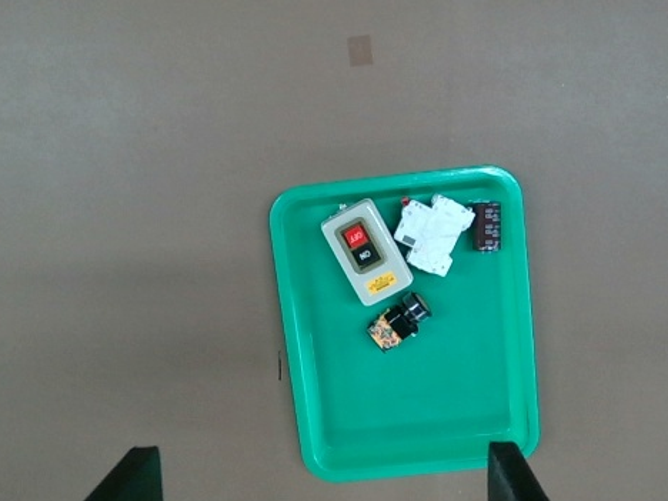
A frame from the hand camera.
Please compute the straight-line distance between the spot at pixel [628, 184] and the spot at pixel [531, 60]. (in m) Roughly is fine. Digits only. 0.17
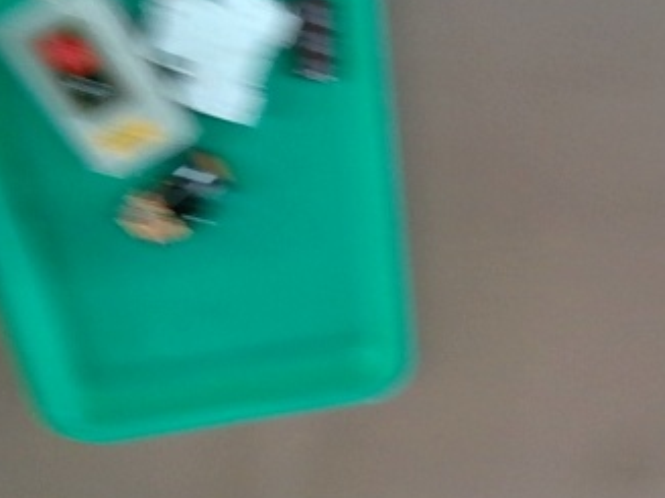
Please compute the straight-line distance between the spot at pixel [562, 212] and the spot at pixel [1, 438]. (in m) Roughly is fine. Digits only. 0.45
